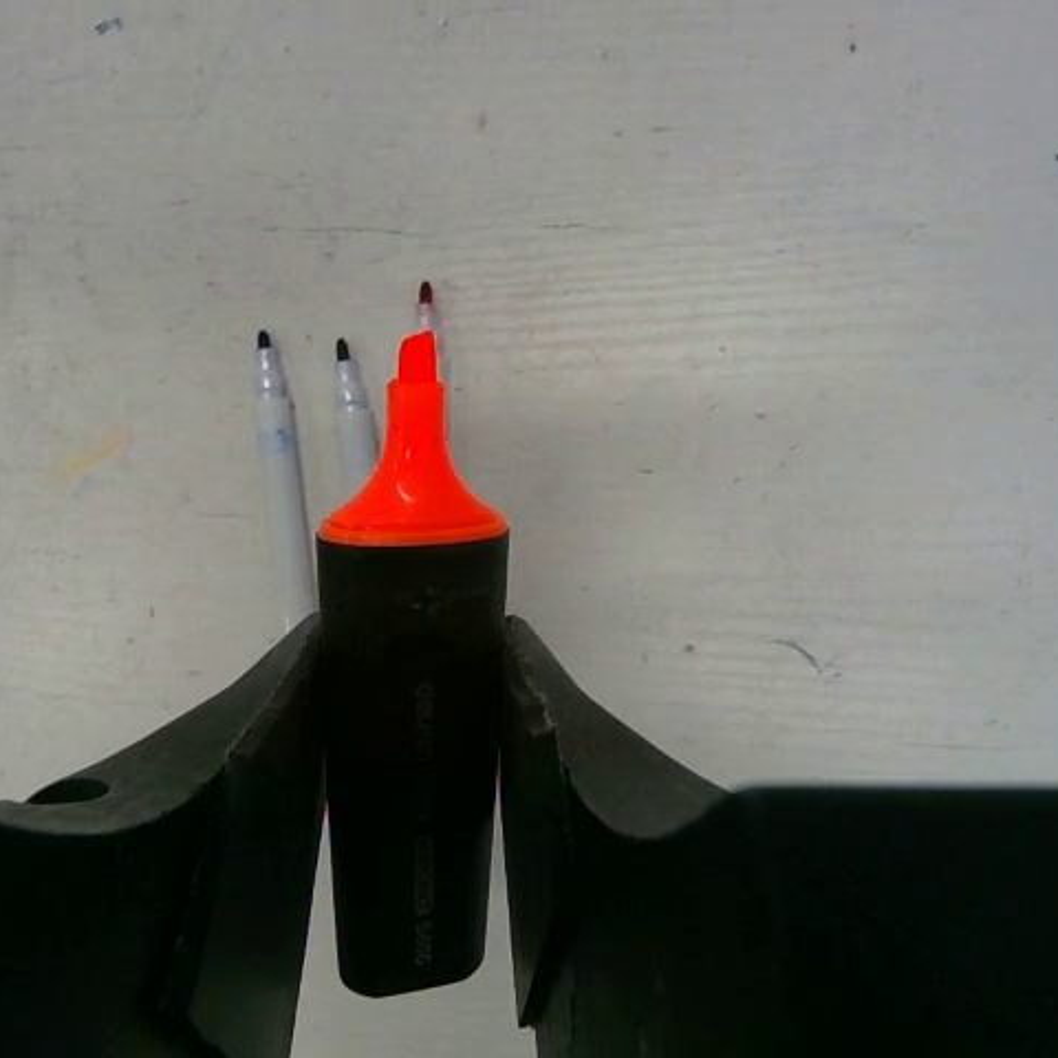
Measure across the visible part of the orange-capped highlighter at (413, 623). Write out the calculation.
True span ≈ 10.4 cm
Edge pixels: (413, 336), (413, 990)
Span in the image = 990 − 336 = 654 px
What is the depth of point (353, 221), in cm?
20.9
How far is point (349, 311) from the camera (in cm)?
21.3
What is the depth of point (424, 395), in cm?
13.0
